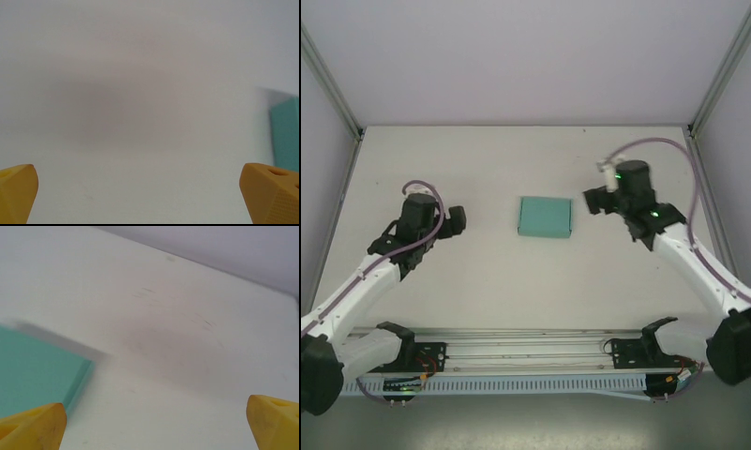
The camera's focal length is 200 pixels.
- Is 30 cm more than the distance from the fingertips to the paper box near (x=289, y=133)?
- yes
